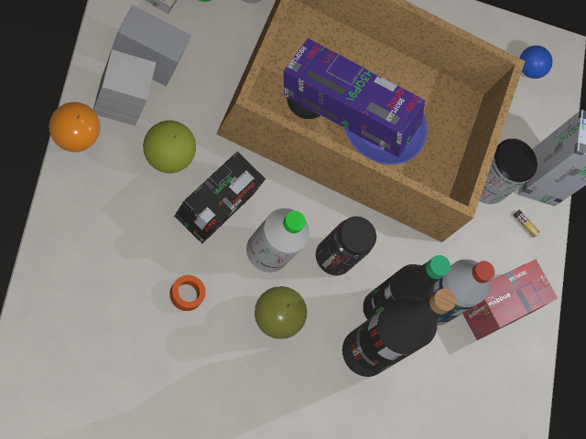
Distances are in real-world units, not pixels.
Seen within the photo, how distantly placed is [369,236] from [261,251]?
0.161 metres

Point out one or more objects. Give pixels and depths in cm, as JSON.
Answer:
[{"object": "box", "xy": [353, 97], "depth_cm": 184.9}]

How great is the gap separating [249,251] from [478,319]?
372mm

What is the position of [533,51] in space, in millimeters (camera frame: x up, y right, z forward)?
(284, 406, 2116)

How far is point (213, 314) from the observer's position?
185.0 cm

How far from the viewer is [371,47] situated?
2081 mm

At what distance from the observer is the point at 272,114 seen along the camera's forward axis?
1.851m

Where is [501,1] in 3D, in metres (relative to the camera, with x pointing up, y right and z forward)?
(0.561, 0.535, 3.214)

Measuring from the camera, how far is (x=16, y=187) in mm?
2671

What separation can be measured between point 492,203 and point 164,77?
57.1cm

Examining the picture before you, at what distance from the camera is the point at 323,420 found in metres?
1.847

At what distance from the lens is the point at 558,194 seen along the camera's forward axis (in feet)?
6.705

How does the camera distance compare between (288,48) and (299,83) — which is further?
(288,48)

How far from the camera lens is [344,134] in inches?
79.18

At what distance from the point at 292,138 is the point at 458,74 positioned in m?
0.373

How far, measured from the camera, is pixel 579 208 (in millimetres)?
3077

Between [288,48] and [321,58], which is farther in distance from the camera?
[288,48]

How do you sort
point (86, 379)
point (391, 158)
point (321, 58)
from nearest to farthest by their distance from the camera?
point (86, 379) → point (321, 58) → point (391, 158)
